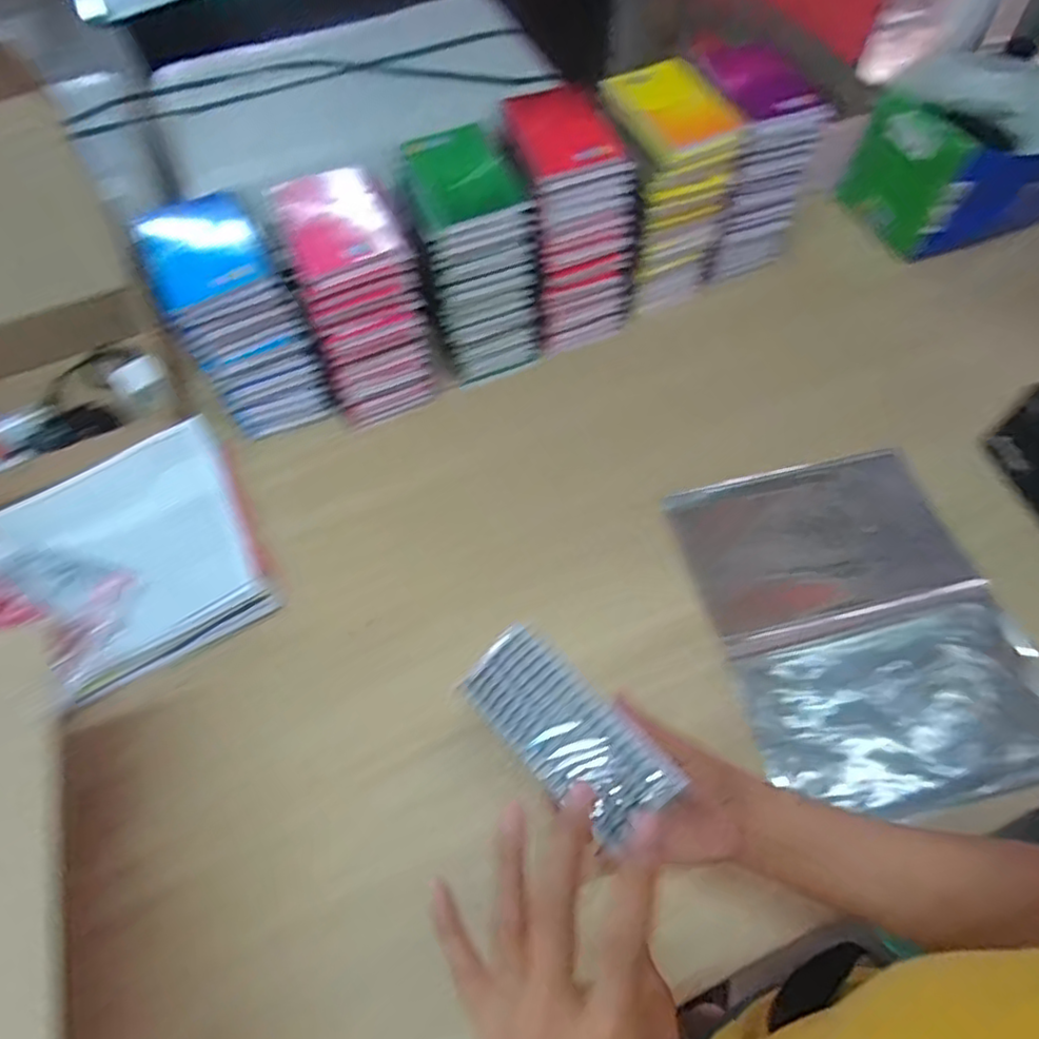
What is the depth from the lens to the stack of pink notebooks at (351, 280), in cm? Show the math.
Edges: (319, 173), (405, 411)
Physical size parallel to the image plane ≈ 25.9 cm
Size in the image = √((405 - 319)² + (411 - 173)²) = 253 px
Focal length ≈ 670 px
Depth = focal length × physical size / size in the image = 670 × 25.9 / 253 = 68.6 cm
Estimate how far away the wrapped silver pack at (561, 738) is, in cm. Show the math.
Edges: (490, 647), (656, 811)
Physical size parallel to the image plane ≈ 13.3 cm
Size in the image = √((656 - 490)² + (811 - 647)²) = 233 px
Depth = focal length × physical size / size in the image = 670 × 13.3 / 233 = 38.2 cm
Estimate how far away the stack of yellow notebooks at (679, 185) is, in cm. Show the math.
Edges: (659, 61), (694, 291)
Physical size parallel to the image plane ≈ 25.1 cm
Size in the image = √((694 - 659)² + (291 - 61)²) = 233 px
Depth = focal length × physical size / size in the image = 670 × 25.1 / 233 = 72.2 cm
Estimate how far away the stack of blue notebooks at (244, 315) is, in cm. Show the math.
Edges: (178, 203), (293, 429)
Physical size parallel to the image plane ≈ 24.7 cm
Size in the image = √((293 - 178)² + (429 - 203)²) = 254 px
Depth = focal length × physical size / size in the image = 670 × 24.7 / 254 = 65.2 cm
